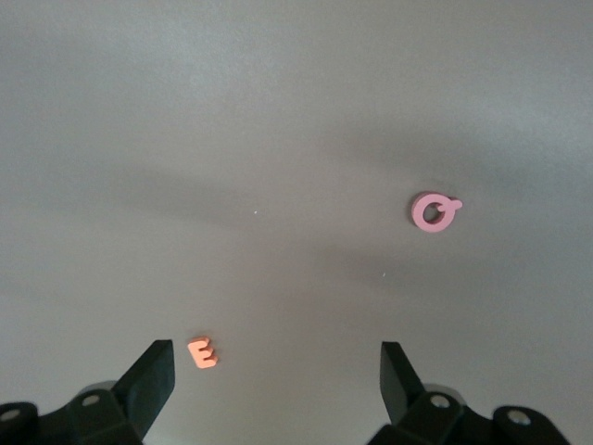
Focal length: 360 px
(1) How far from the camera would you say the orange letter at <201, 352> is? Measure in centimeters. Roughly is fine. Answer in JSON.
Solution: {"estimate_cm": 36}
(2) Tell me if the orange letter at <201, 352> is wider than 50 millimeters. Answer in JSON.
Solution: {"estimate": false}
